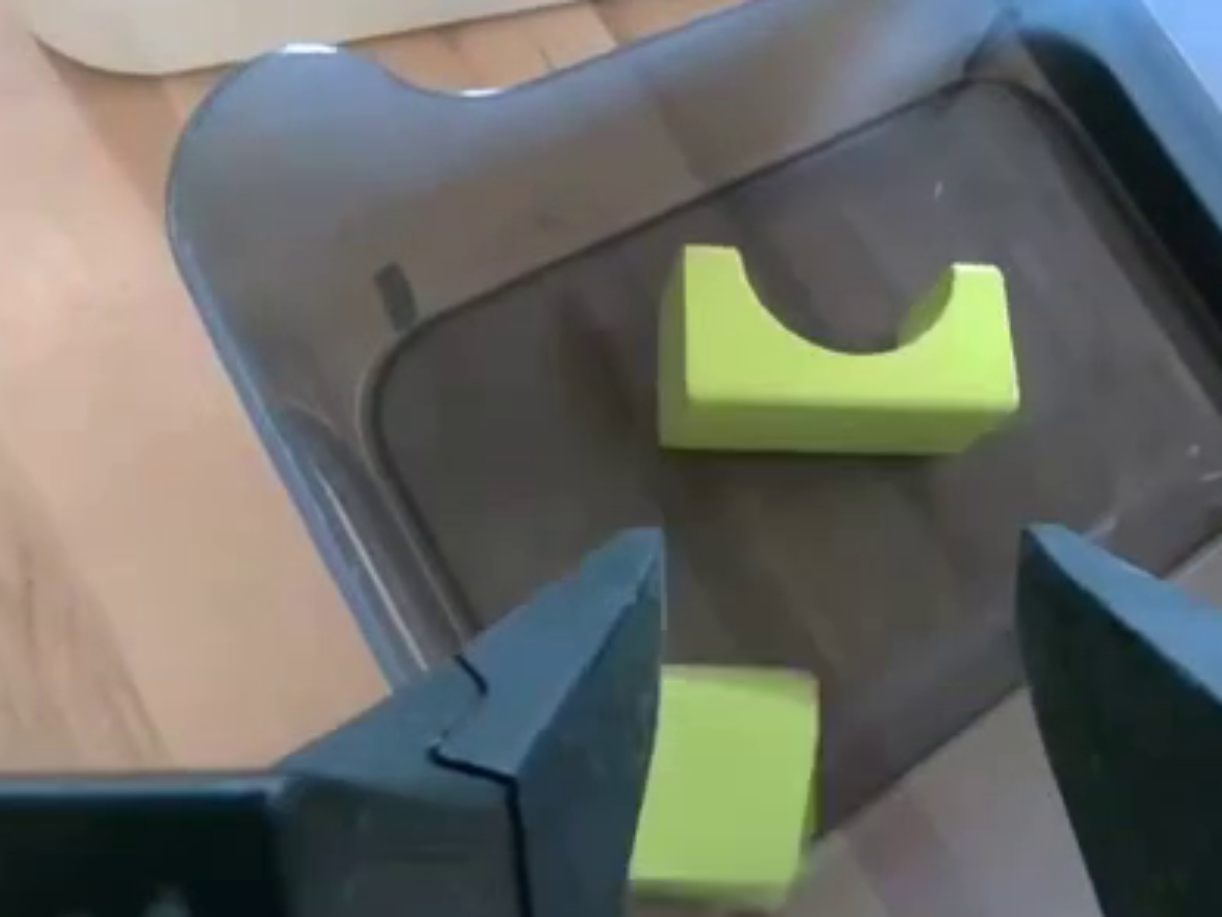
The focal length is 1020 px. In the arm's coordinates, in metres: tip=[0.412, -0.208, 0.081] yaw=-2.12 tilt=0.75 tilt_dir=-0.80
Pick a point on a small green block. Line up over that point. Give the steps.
Small green block: at (731, 722)
Spot straight below the gripper: (707, 660)
Error right in the picture ≈ -0.002 m
Error up in the picture ≈ -0.013 m
Picture right, in the arm's axes = (cos(yaw), sin(yaw)) = (cos(-2.12), sin(-2.12)) = (-0.522, -0.853)
Picture up, in the arm's axes = (-sin(yaw), cos(yaw)) = (0.853, -0.522)
Move = error right × picture right + error up × picture up = -0.002 × (-0.522, -0.853) + (-0.013) × (0.853, -0.522) = (-0.010, 0.008) m
Goal = tip + move = (0.412, -0.208) + (-0.010, 0.008) = (0.402, -0.200) m
Length of the move = √((-0.010)² + 0.008²) = 0.013 m
Lined up before the move (within 0.02 m)? 0.013 < 0.02, so yes
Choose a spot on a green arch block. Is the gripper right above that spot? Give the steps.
Green arch block: at (840, 369)
Spot straight below the gripper: (707, 660)
Error right in the picture ≈ 0.017 m
Error up in the picture ≈ 0.047 m
Picture right, in the arm's axes = (cos(yaw), sin(yaw)) = (cos(-2.12), sin(-2.12)) = (-0.522, -0.853)
Picture up, in the arm's axes = (-sin(yaw), cos(yaw)) = (0.853, -0.522)
Move = error right × picture right + error up × picture up = 0.017 × (-0.522, -0.853) + 0.047 × (0.853, -0.522) = (0.031, -0.039) m
Goal = tip + move = (0.412, -0.208) + (0.031, -0.039) = (0.443, -0.247) m
Length of the move = √(0.031² + (-0.039)²) = 0.050 m
Lined up (within 0.02 m)? 0.050 ≥ 0.02, so no
